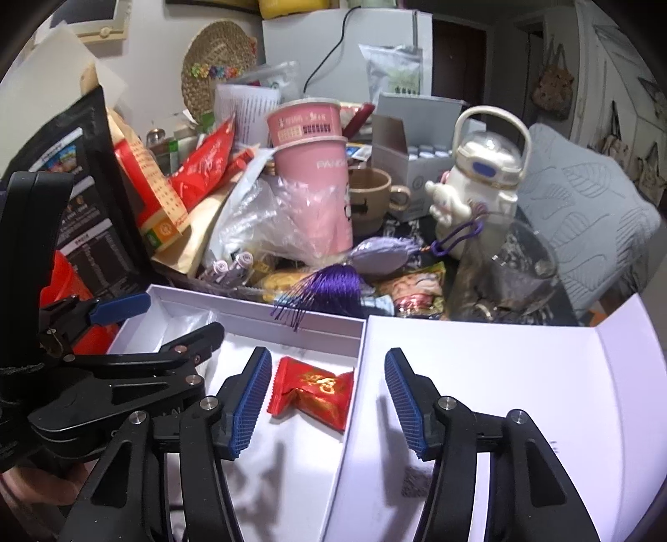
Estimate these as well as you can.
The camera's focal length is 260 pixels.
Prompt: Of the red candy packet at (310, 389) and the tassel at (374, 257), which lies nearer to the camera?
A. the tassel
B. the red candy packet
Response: B

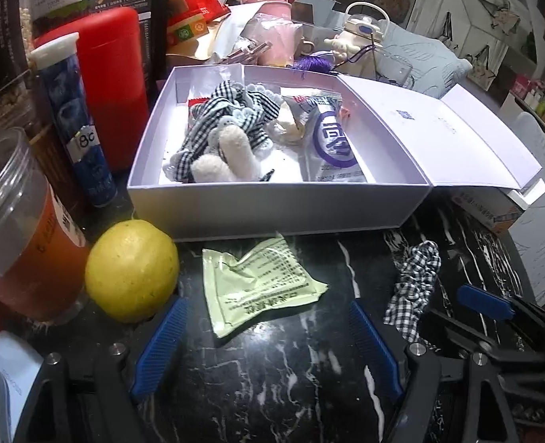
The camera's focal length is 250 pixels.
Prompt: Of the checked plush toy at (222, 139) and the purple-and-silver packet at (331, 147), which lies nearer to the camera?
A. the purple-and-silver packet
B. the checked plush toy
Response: B

